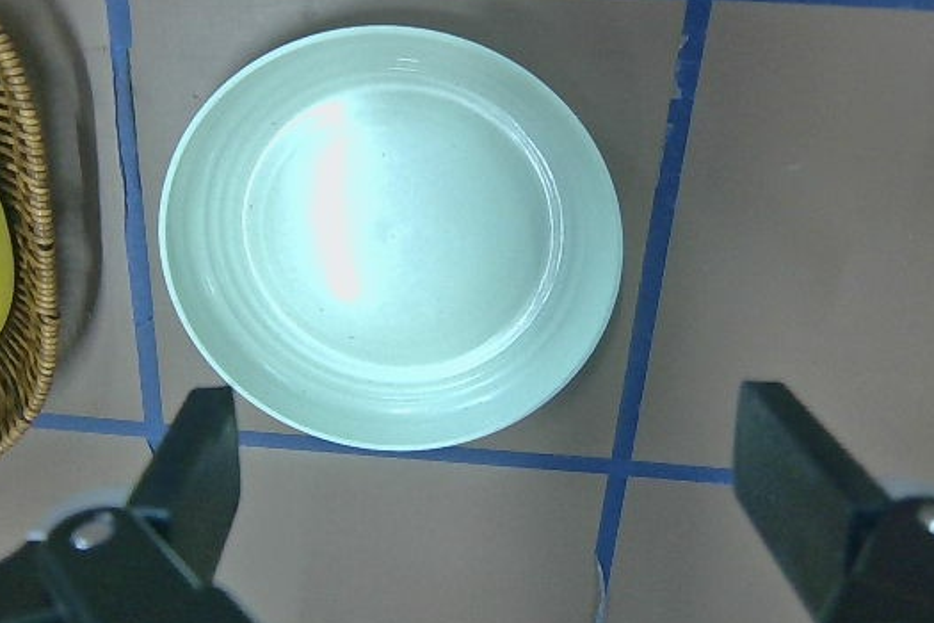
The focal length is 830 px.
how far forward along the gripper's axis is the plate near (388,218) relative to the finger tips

20.8 centimeters

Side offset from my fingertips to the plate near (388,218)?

left by 3.2 centimeters

